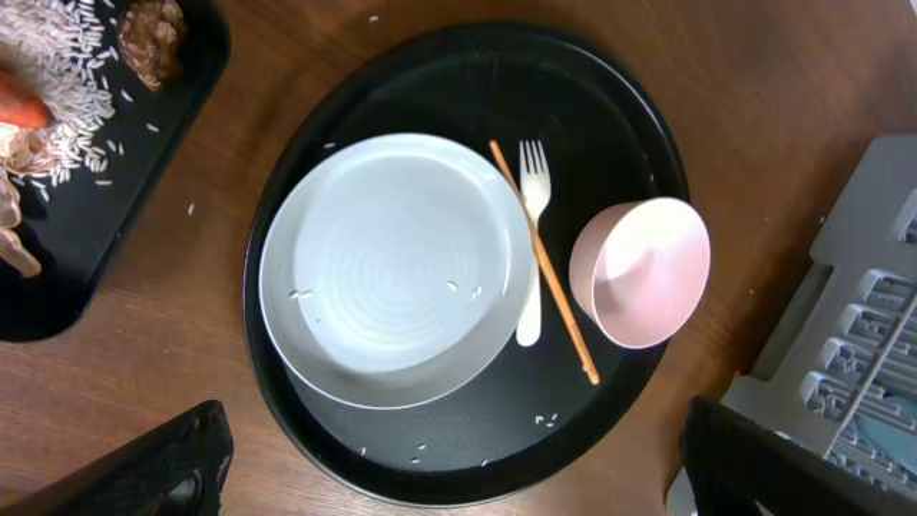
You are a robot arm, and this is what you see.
<question>what sideways move puts the gripper in line with the black tray at column 502, row 80?</question>
<answer>2.8 centimetres to the right</answer>
<question>Find: distance between gripper tips and the plate at column 399, row 258.</question>
<answer>23.4 centimetres</answer>
<question>Figure out whether the carrot lies left or right of the hand.</question>
<answer>left</answer>
<question>What forward distance along the gripper's axis separates the fingertips from the carrot?</question>
<answer>15.6 centimetres</answer>
